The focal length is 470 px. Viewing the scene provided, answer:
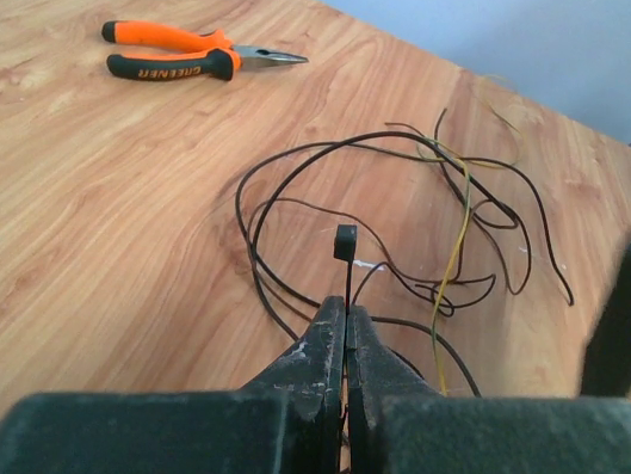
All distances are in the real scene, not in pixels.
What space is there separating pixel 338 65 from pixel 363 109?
0.074 metres

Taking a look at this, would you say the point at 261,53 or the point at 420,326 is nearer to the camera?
the point at 420,326

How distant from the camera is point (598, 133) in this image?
0.548m

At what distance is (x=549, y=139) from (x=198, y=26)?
37.6 cm

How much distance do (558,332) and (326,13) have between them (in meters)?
0.431

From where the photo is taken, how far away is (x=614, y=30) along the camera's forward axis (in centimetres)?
54.3

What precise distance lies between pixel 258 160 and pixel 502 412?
0.309 metres

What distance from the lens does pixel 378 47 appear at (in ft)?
1.723

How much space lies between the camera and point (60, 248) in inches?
9.42

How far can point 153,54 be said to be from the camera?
0.381 meters

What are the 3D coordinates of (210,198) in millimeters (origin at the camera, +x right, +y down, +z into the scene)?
(-64, -23, 292)

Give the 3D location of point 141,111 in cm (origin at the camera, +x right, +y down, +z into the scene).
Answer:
(-11.9, -8.6, 33.0)

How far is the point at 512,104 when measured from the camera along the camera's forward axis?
527 millimetres

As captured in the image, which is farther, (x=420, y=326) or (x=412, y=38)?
(x=412, y=38)

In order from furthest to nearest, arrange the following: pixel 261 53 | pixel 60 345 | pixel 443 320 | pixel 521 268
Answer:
pixel 261 53 > pixel 521 268 > pixel 443 320 > pixel 60 345

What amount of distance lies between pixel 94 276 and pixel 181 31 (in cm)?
23.6

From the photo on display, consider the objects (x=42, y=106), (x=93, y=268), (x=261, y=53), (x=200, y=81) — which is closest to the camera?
(x=93, y=268)

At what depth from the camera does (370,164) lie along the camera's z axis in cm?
36.6

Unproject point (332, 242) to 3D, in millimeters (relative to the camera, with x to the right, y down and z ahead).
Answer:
(11, 4, 295)

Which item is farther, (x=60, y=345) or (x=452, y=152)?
(x=452, y=152)

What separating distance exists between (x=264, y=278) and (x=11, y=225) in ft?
0.421

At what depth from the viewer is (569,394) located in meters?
0.264

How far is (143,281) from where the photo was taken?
0.240 m
